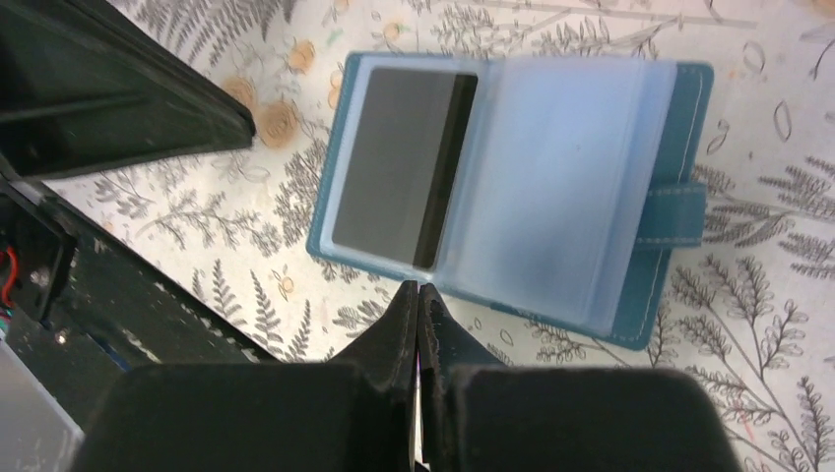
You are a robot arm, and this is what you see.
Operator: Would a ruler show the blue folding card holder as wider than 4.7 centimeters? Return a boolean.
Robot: True
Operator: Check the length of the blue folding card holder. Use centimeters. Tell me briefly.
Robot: It's about 15.9 centimeters long.
